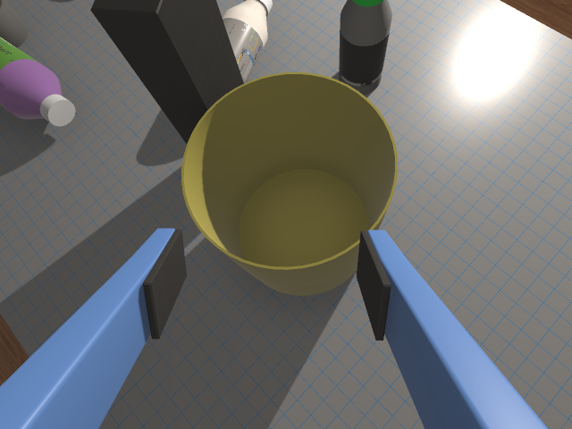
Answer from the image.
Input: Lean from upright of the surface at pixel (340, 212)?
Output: Approximately 90°.
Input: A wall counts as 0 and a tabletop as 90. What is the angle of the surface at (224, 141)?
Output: Approximately 1°.
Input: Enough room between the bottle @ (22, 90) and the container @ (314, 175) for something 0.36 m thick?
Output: No.
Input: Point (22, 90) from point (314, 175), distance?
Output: Approximately 0.31 m.
